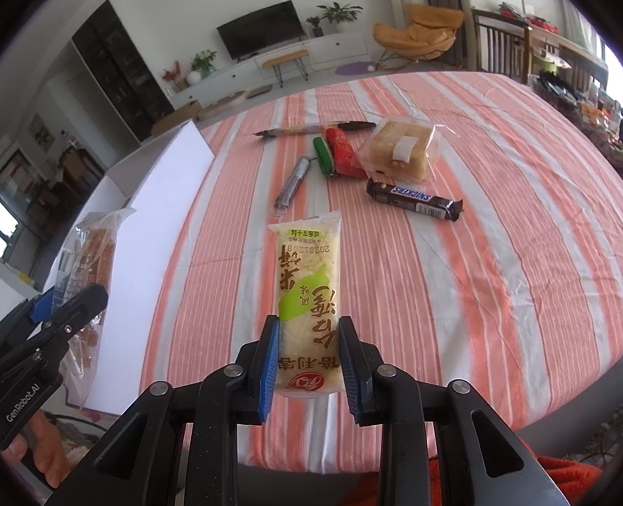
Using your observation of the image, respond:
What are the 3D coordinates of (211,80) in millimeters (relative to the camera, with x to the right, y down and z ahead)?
(-1106, -1956, 2141)

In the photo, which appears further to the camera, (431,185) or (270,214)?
(270,214)

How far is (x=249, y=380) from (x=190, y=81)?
3234 mm

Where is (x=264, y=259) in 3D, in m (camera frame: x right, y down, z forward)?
(-0.051, 0.007, 0.270)

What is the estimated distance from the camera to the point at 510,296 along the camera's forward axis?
0.553 feet

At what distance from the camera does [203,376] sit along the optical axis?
0.689 feet

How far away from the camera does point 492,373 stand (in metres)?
0.142

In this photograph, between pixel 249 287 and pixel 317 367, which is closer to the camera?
pixel 317 367

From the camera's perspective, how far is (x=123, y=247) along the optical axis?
0.782ft

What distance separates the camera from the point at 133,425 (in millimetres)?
44

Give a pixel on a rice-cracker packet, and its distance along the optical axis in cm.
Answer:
(310, 299), 11.4 cm

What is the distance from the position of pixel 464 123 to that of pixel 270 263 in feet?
1.249

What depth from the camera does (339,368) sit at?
0.107 metres

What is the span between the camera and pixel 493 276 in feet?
0.605

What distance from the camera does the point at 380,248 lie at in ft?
0.778

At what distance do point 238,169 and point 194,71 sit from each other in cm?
284.5

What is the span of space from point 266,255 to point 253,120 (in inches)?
15.79

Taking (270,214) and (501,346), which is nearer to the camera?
(501,346)
